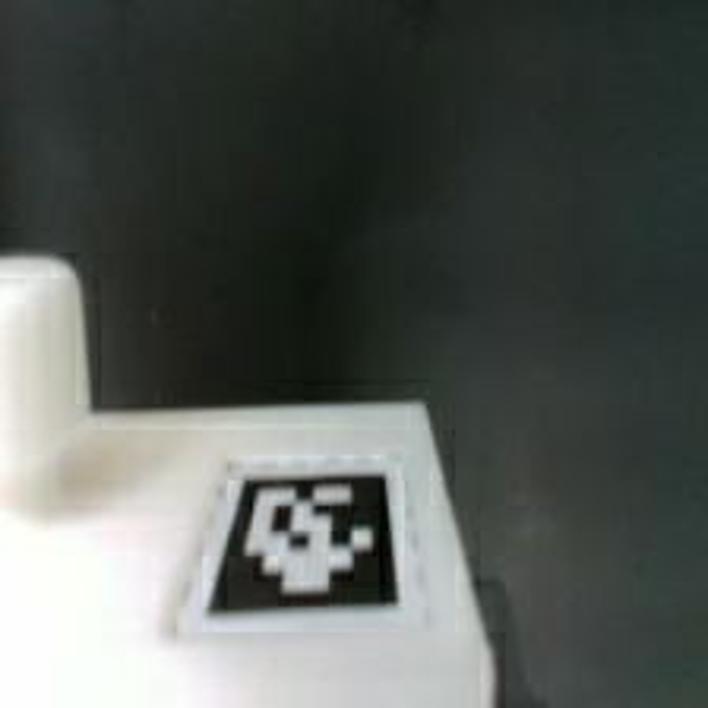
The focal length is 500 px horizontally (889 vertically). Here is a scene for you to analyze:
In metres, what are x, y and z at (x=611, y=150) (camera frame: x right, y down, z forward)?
(0.062, -0.027, 0.122)

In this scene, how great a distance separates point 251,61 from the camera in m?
0.118

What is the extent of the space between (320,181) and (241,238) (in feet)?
0.072

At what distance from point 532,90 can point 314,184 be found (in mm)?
54

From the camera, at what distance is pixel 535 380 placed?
13.4cm

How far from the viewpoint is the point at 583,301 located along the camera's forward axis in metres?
0.130

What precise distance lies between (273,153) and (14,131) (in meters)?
0.063

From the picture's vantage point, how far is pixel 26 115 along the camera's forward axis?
12.1cm

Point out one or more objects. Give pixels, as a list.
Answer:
- tag (308,538)

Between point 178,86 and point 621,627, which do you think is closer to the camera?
point 178,86

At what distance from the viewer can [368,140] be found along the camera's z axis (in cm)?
12.2

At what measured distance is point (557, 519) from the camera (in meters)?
0.142

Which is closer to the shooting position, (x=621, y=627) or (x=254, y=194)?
(x=254, y=194)

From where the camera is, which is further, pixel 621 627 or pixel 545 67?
pixel 621 627

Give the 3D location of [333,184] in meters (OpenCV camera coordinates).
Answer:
(-0.006, -0.023, 0.124)

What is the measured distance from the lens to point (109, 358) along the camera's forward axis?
0.436 ft

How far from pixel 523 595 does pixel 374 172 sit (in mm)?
83

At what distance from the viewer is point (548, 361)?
13.3 cm
